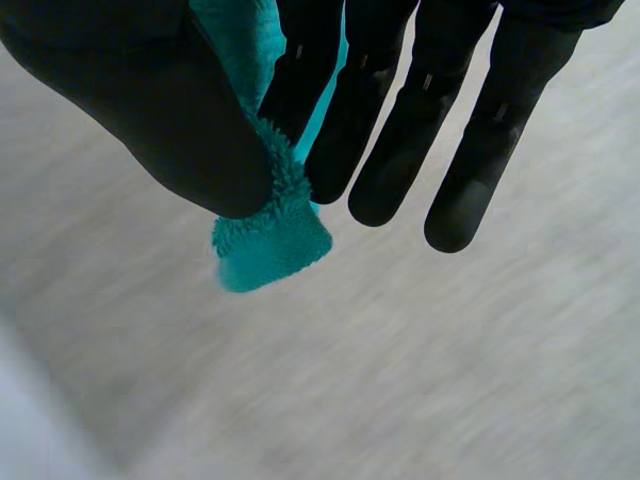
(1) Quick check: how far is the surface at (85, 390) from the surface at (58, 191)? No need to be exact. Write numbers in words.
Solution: two hundred fifty-six millimetres
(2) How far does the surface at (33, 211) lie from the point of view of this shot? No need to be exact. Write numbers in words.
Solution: five hundred forty millimetres
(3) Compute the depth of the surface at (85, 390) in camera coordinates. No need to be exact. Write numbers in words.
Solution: five hundred millimetres
